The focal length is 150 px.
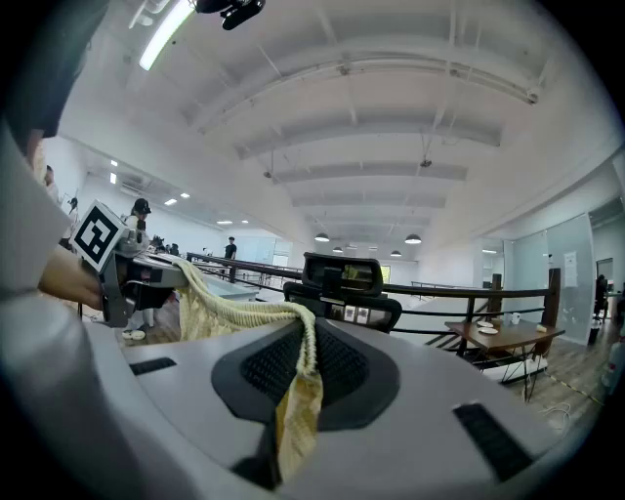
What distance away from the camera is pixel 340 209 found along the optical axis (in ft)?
19.388

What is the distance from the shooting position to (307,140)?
2.704 m

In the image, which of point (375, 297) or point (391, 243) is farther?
point (391, 243)

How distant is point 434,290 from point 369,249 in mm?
6054

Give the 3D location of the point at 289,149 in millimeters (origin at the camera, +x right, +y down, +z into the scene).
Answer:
(-588, -2461, 3329)

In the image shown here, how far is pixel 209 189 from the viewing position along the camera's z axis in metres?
2.990

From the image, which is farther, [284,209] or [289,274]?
[284,209]

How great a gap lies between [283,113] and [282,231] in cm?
425.3

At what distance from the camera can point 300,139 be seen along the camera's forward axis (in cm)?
274.6

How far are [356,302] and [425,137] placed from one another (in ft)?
11.179

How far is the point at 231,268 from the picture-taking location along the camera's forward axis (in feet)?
6.577

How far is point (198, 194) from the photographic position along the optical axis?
2.779m

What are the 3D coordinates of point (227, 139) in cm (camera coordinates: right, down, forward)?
(-205.4, -258.7, 278.2)

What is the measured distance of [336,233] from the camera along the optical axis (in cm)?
702.3

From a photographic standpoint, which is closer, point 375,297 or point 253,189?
point 375,297

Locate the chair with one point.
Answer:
(342, 283)

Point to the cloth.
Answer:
[294, 409]

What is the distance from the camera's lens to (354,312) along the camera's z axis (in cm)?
55.4

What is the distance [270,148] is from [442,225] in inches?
235.12
